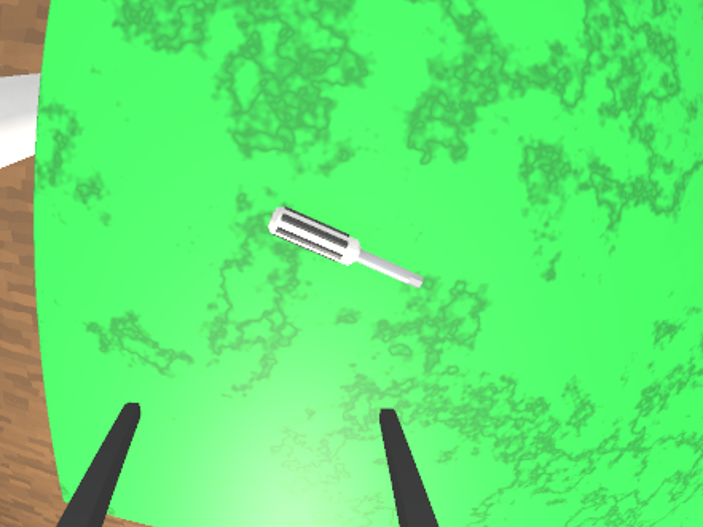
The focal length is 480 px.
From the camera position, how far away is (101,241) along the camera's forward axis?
0.298m

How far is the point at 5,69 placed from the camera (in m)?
0.836

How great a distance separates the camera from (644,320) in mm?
370

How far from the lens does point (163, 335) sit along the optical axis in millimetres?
332

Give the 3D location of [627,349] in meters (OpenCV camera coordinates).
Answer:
(0.252, 0.077, 0.381)

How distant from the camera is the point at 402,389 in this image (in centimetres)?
36.9

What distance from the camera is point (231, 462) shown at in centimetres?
38.9

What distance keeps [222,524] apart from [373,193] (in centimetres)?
36.7

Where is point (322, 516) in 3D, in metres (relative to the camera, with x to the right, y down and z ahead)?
(-0.023, 0.253, 0.429)

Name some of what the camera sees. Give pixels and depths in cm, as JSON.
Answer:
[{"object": "screwdriver", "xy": [332, 244], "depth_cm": 29.6}]

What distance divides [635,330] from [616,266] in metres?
0.075

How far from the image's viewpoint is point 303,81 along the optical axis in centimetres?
27.2

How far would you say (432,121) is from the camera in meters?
0.289
